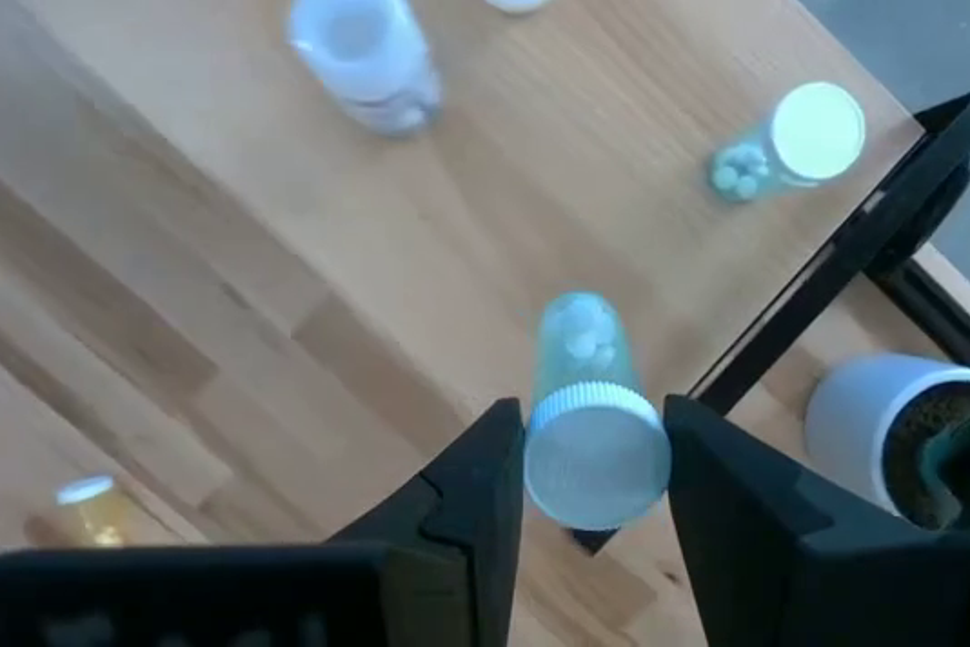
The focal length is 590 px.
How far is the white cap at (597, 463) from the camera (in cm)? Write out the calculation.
Physical span ≈ 2.5 cm
Edge pixels: (597, 382), (597, 529)
Apparent span = 529 − 382 = 147 px
Depth = focal length × physical span ÷ apparent span = 590 × 2.5 ÷ 147 = 10.0 cm
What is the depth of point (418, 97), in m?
0.189
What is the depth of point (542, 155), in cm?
22.3
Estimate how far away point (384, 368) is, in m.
0.370
